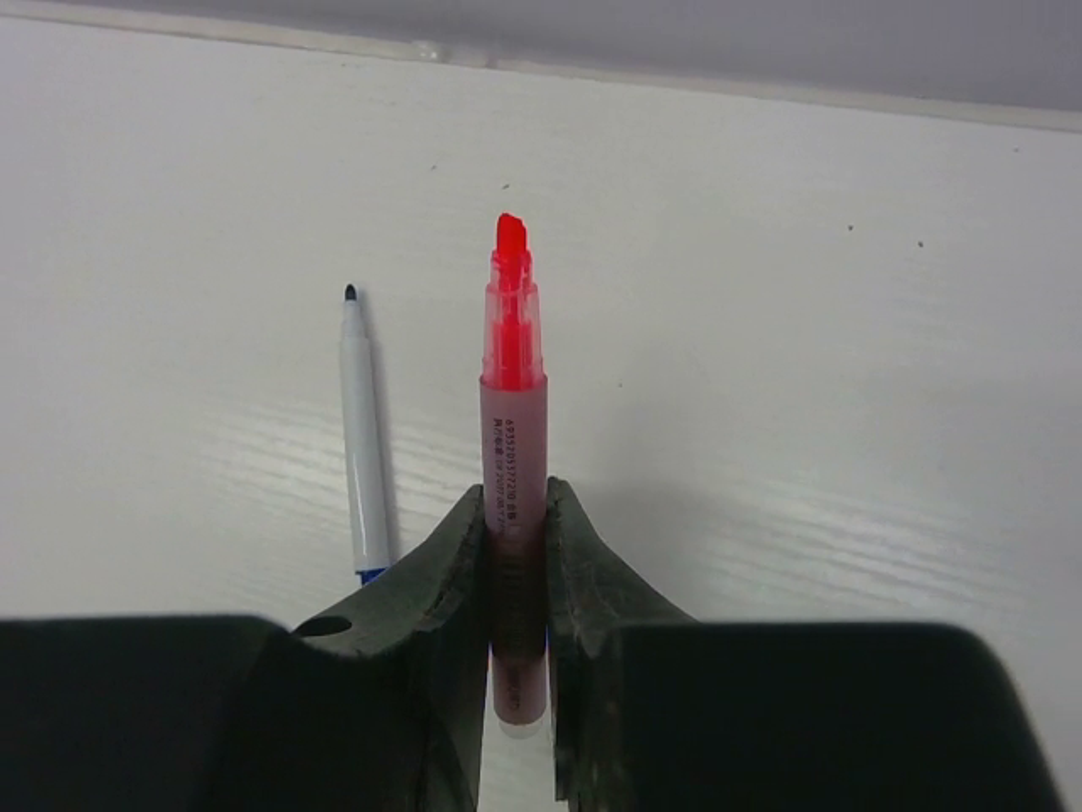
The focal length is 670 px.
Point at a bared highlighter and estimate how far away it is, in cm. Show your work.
Position in the image: (511, 425)
Edges: (484, 469), (545, 469)
Span in pixels = 545 − 484 = 61 px
Actual span ≈ 1.0 cm
Depth = focal length × actual span ÷ span in pixels = 670 × 1.0 ÷ 61 = 11.0 cm
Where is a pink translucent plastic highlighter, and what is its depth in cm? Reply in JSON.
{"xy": [511, 362], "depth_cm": 10.6}
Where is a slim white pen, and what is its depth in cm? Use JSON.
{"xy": [364, 447], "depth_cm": 19.3}
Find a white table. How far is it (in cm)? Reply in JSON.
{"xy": [812, 339], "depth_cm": 17.6}
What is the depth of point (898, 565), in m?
0.17
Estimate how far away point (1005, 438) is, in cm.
16.6
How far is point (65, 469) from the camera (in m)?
0.21
